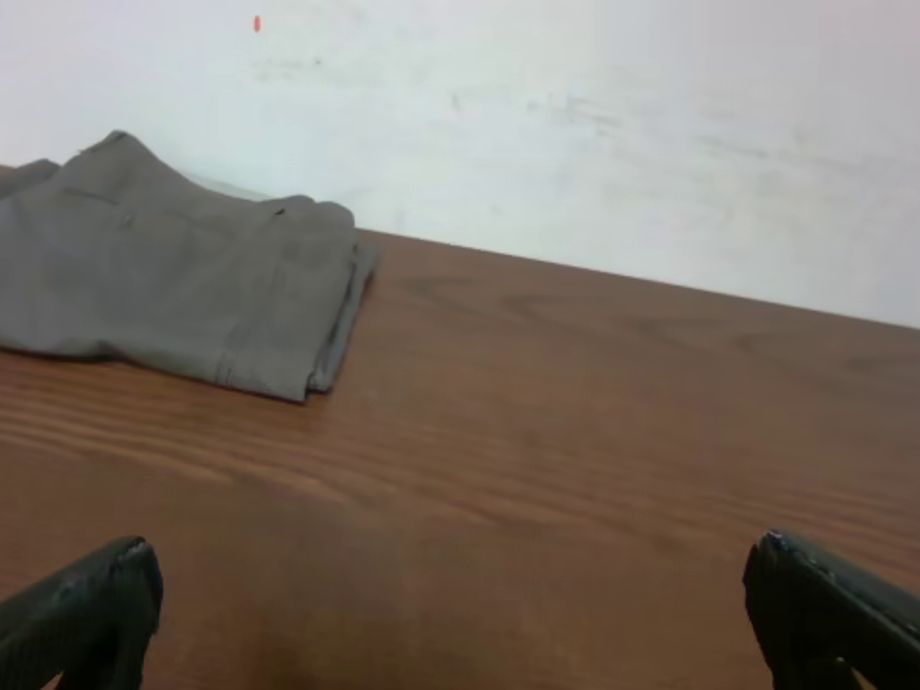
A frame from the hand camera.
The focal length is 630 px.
Where's the garment @ (x=91, y=259) relative to the claw, left or right?
Answer: left
The garment @ (x=91, y=259): still ahead of the fingertips after they advance 70 cm in the direction they face?
Answer: no
